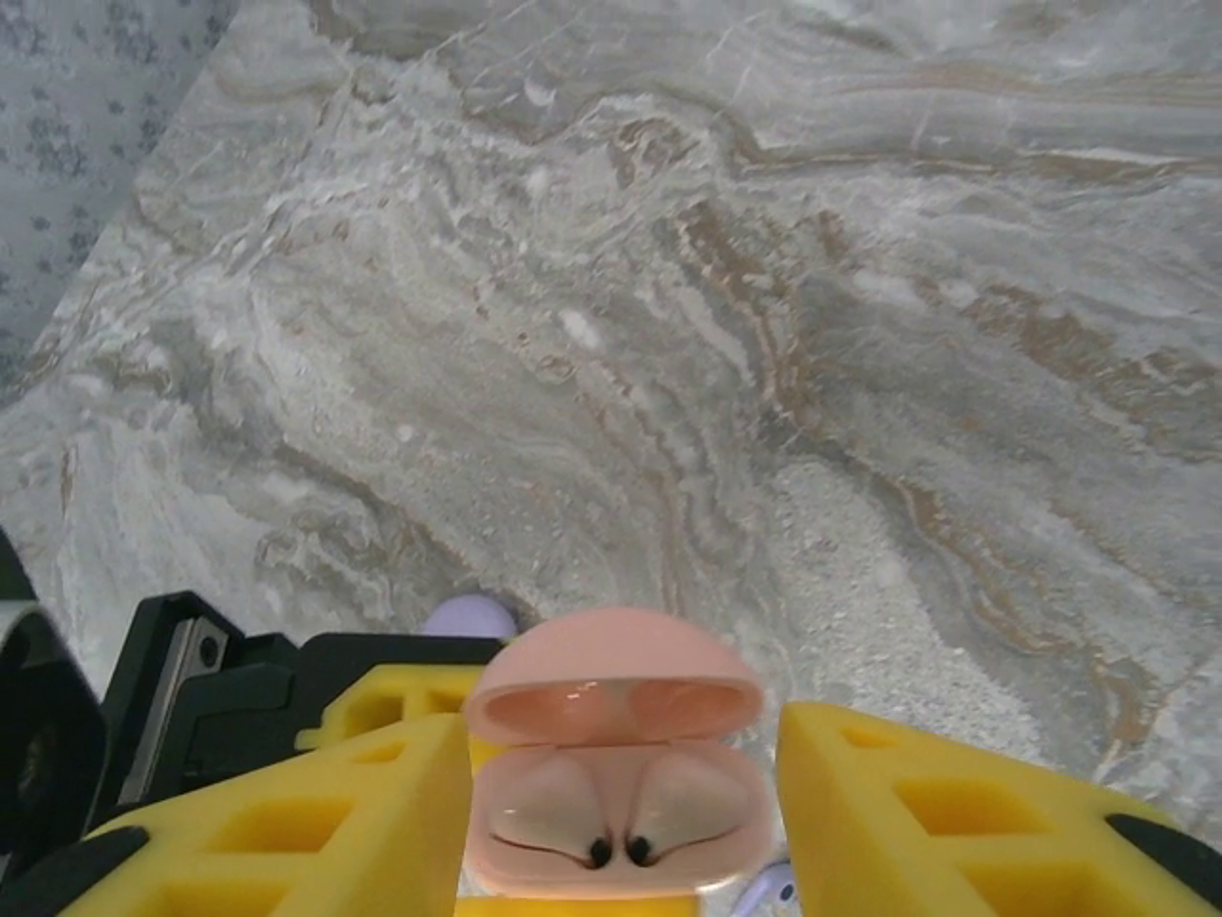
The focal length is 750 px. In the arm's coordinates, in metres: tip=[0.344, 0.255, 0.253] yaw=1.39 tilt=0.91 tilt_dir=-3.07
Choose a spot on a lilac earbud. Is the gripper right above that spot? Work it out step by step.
Lilac earbud: at (774, 889)
Going straight down, the gripper lands at: (671, 748)
Offset right in the image: about -0.015 m (measured parallel to the ground, though from here the point appears right of the landing spot)
Offset up in the image: about -0.043 m
Image right, in the arm's axes = (cos(yaw), sin(yaw)) = (cos(1.39), sin(1.39)) = (0.180, 0.984)
Image up, in the arm's axes = (-sin(yaw), cos(yaw)) = (-0.984, 0.180)
Move = offset right * image right + offset up * image up = -0.015 * (0.180, 0.984) + (-0.043) * (-0.984, 0.180) = (0.040, -0.022) m
Target = tip + move = (0.344, 0.255) + (0.040, -0.022) = (0.384, 0.233) m
Distance to move = sqrt(0.040^2 + (-0.022)^2) = 0.046 m
Lined up (within 0.02 m)? 0.046 >= 0.02, so no
